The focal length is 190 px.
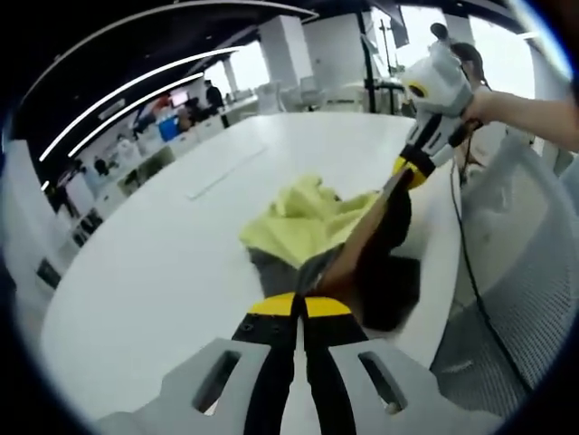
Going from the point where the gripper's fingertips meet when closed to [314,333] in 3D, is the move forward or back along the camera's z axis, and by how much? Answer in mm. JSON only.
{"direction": "back", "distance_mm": 57}

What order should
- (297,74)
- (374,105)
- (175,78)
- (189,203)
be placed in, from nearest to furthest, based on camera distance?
(189,203) < (374,105) < (297,74) < (175,78)

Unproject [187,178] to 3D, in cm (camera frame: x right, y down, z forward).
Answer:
(-39.5, -12.5, 60.7)

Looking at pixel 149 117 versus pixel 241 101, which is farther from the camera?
pixel 149 117

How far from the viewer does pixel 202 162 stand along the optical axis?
2.263 feet

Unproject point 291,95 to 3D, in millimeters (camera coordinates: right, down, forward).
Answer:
(-100, -2218, 3173)

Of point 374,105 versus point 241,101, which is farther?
point 241,101

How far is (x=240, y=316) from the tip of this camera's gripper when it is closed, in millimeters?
135

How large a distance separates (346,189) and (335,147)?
20.8cm

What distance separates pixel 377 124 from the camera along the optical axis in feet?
1.96

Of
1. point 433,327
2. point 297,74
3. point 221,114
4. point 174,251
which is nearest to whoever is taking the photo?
point 433,327

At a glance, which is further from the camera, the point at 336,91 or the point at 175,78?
the point at 175,78

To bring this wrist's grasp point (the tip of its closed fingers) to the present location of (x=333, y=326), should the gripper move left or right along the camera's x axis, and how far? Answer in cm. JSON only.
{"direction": "right", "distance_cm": 1.8}

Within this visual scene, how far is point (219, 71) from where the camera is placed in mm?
5415

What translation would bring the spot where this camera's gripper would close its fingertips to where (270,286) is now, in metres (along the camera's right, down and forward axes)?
(-0.031, 0.045, 0.108)

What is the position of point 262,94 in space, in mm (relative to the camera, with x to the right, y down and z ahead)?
(-433, -1489, 2080)

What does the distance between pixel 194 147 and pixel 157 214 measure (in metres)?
1.94

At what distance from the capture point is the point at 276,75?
368.6 cm

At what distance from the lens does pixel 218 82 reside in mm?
5742

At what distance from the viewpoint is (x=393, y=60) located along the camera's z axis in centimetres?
234.4

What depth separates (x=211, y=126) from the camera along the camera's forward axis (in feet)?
6.95

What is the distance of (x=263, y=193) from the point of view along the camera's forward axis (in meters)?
0.40

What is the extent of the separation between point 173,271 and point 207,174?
1.228 ft

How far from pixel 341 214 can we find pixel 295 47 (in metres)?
4.62

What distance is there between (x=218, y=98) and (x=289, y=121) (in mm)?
4006

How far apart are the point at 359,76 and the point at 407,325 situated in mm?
5099

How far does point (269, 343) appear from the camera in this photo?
0.06 metres
